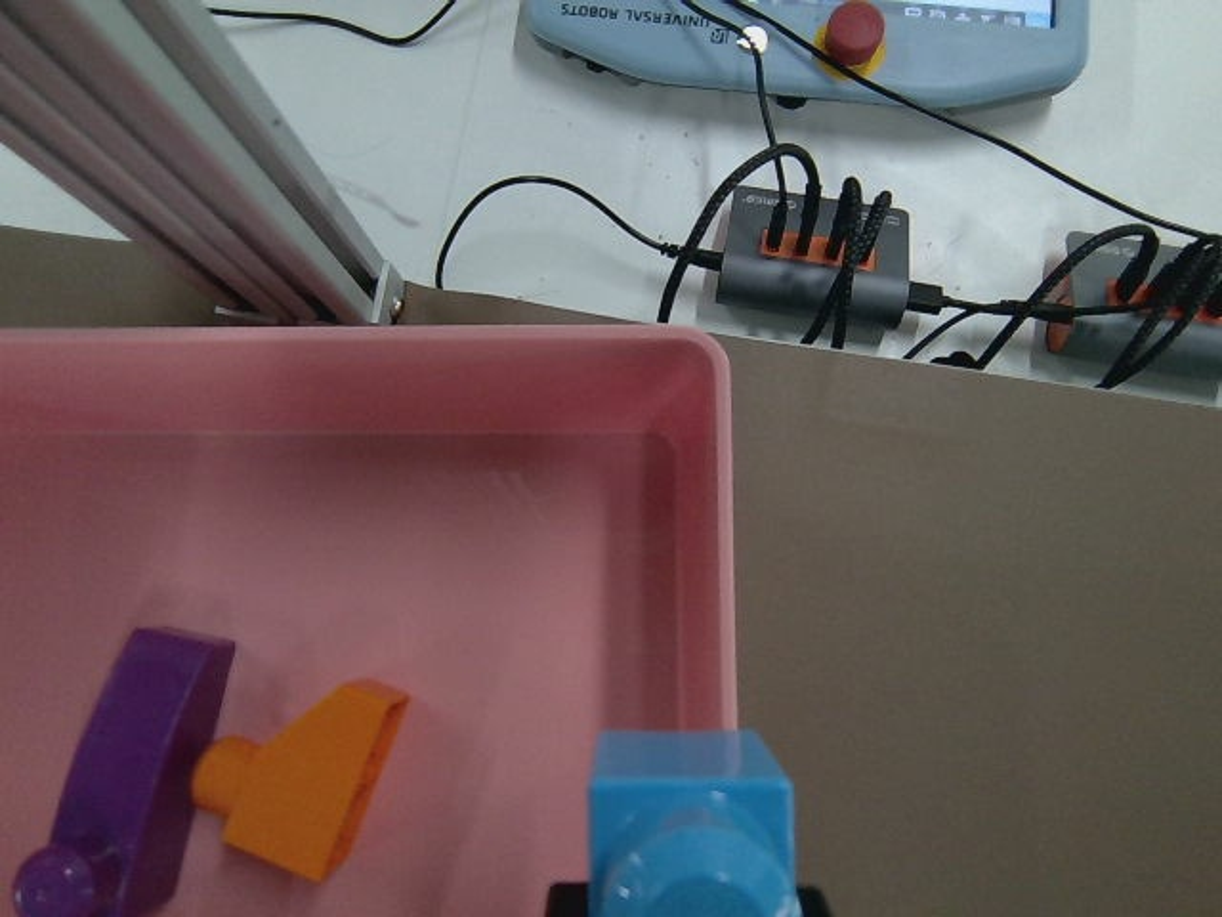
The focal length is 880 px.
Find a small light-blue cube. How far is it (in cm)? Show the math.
Pixel: (690, 807)
Edge pixels: (590, 824), (791, 824)
Size in the image = 791 - 590 = 201 px
Actual size ≈ 3.1 cm
Distance = focal length × actual size / size in the image = 880 × 3.1 / 201 = 13.6 cm
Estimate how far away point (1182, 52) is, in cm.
49.9
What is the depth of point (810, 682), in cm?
33.6
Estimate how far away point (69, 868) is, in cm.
27.9
